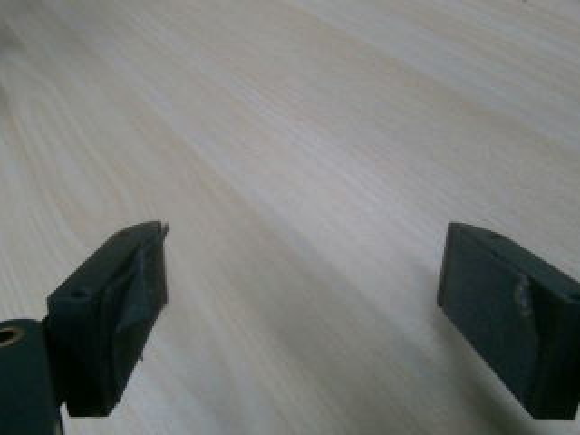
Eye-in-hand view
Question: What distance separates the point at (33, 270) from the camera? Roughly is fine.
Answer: 16cm

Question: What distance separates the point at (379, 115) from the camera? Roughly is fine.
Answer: 15cm

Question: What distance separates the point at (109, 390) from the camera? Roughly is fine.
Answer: 7cm

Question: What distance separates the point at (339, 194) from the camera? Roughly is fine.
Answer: 14cm

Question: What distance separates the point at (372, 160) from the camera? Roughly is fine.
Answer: 14cm

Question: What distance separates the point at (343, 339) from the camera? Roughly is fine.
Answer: 12cm

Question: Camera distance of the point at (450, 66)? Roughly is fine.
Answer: 15cm

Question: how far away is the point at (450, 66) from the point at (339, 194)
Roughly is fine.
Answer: 6cm

